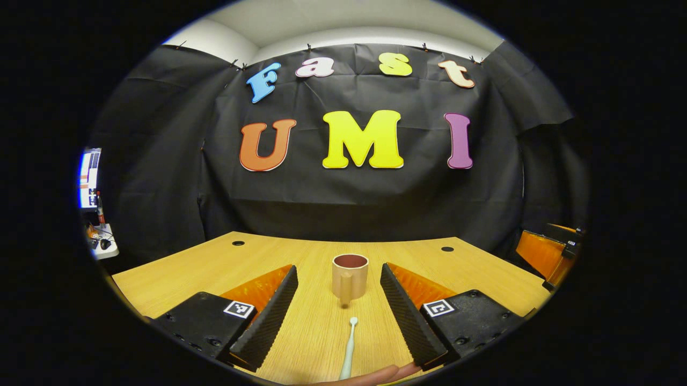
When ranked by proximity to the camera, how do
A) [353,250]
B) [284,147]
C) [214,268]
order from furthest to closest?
[284,147]
[353,250]
[214,268]

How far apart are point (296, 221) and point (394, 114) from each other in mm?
697

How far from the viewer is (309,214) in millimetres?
697

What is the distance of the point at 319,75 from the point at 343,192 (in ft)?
2.323

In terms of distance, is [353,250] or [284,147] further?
[284,147]

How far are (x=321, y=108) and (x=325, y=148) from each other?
0.763 ft

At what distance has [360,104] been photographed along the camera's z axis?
0.674m

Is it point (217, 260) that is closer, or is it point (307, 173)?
point (217, 260)

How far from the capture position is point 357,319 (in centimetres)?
23.2

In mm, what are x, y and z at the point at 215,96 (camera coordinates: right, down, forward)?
(-776, -708, 656)

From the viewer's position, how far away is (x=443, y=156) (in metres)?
0.638

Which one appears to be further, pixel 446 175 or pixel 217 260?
pixel 446 175

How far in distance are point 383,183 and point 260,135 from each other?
0.626 metres

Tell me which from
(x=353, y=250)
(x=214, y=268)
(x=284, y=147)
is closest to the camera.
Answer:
(x=214, y=268)

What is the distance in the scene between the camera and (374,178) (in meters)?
0.682

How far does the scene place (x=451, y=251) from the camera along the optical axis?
0.486m

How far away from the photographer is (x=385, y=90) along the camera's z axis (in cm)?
66.9

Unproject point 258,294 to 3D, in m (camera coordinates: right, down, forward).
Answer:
(-0.052, 0.069, 0.083)

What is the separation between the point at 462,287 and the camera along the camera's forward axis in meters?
0.273

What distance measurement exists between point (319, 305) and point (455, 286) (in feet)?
1.036

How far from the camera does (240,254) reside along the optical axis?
0.457m

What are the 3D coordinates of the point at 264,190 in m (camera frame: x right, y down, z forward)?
(-0.337, -0.038, 0.705)

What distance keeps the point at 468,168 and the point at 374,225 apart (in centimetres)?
53.3
